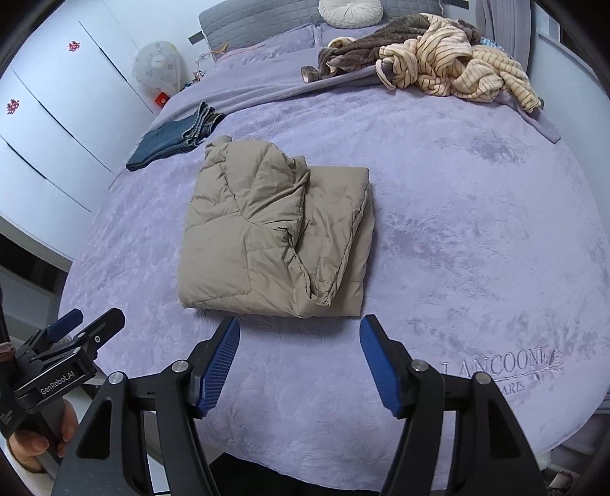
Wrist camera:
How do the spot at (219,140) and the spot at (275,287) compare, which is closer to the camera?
the spot at (275,287)
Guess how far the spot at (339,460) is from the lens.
21.8 centimetres
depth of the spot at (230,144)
37.4 centimetres
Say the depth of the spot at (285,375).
30.7 centimetres
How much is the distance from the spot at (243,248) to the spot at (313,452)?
29.1 centimetres
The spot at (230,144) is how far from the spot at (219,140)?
8.2 centimetres
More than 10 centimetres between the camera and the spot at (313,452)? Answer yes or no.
yes
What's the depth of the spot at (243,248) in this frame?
29.9 centimetres
